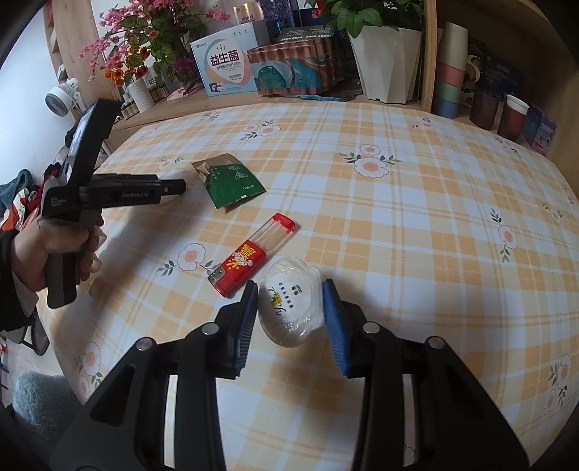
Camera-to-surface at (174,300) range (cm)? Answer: Approx. 16.4cm.
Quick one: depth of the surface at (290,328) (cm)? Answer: Approx. 10.9cm.
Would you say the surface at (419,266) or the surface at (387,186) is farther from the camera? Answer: The surface at (387,186).
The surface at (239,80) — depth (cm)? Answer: Approx. 57.9cm.
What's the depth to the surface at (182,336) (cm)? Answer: Approx. 14.3cm.
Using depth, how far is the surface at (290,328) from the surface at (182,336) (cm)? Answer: Approx. 9.4cm.
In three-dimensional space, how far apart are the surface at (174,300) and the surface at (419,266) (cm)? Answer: Approx. 20.1cm.
